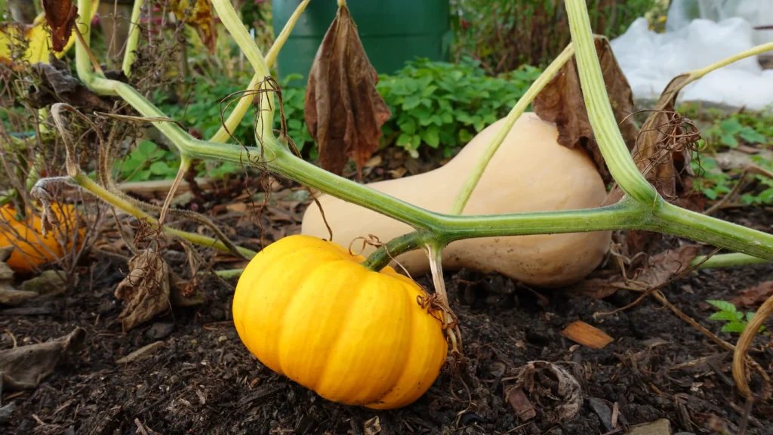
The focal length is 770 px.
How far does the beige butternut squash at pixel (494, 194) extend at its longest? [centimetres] ~22.3 cm
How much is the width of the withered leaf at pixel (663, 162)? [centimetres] ~4.1 cm
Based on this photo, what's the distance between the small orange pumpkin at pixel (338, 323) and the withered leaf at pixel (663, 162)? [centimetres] ~23.0 cm
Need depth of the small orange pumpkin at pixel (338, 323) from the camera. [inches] ~15.5 in
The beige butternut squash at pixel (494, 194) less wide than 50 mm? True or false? false
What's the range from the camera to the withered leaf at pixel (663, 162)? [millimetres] ~475 mm
